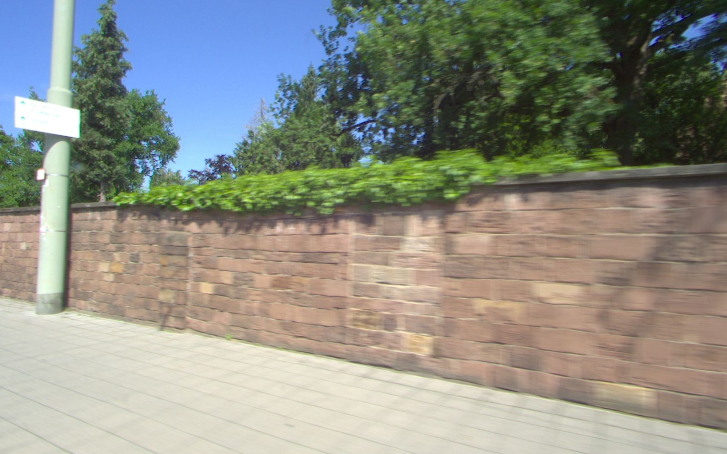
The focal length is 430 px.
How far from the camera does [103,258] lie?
7.52 metres

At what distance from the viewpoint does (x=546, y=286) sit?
3.94 meters

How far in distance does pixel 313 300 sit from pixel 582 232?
2.96 meters

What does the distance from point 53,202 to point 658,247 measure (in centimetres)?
960

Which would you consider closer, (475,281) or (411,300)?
(475,281)

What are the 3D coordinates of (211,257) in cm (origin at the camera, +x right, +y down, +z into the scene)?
(-218, 43, 616)

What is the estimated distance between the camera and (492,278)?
4.20 meters

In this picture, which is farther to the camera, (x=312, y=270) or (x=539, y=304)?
(x=312, y=270)

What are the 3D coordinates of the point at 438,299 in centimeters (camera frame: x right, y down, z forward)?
(76, 70, 443)

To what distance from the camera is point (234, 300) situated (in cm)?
585

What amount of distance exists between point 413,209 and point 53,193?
744 centimetres

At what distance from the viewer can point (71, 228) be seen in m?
8.14

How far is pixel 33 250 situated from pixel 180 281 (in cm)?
370

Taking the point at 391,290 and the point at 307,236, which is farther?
the point at 307,236

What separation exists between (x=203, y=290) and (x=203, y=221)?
964mm

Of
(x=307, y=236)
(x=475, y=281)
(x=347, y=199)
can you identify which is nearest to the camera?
(x=475, y=281)

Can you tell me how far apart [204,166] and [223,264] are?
63.3 m

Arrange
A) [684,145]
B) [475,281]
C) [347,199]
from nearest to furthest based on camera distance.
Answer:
[475,281] < [347,199] < [684,145]

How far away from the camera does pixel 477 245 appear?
14.0ft

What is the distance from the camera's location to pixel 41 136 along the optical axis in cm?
790

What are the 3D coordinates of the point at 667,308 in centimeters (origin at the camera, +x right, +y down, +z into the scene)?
(239, 61, 350)

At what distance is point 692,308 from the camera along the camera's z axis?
3.42 meters

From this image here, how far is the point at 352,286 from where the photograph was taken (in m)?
4.95
